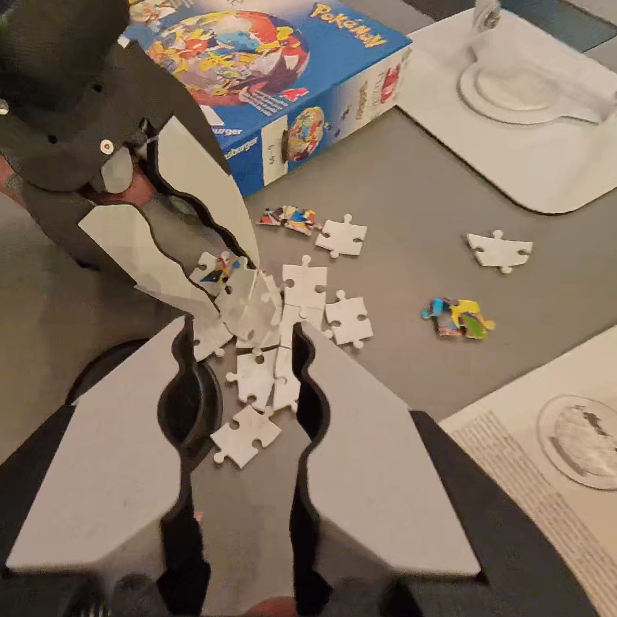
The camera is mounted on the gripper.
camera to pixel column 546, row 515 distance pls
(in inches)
Approx. 8.5 inches
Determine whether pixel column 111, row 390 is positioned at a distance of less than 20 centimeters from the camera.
Yes
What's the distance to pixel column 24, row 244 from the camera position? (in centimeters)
Approx. 27.8 centimeters
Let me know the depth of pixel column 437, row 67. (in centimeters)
Approx. 41.4 centimeters
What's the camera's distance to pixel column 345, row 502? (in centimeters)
Approx. 7.0 centimeters
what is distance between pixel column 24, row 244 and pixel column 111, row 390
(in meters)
Approx. 0.254 meters
